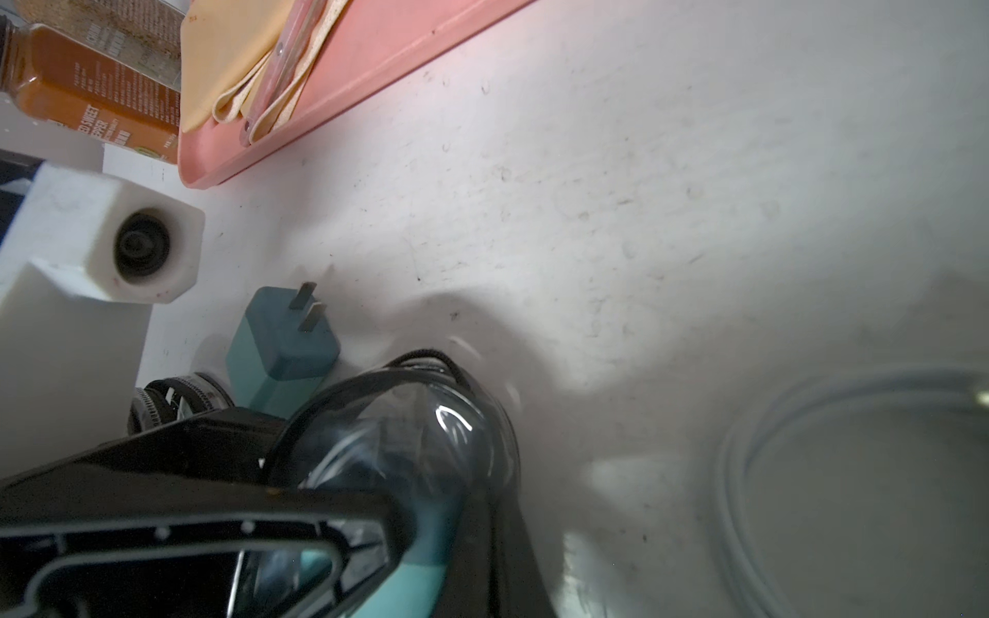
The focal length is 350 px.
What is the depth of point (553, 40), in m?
0.11
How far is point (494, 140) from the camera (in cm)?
12.3
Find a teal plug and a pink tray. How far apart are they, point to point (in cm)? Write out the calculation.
Teal plug: at (283, 353), depth ≈ 14.2 cm
Pink tray: at (389, 35), depth ≈ 15.5 cm
Offset in the image plane ≈ 13.7 cm
Depth offset = 15.5 - 14.2 = 1.3 cm
Total distance = sqrt(offset in the image plane^2 + depth offset^2) = sqrt(13.7^2 + 1.3^2) = 13.8 cm
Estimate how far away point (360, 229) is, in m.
0.16
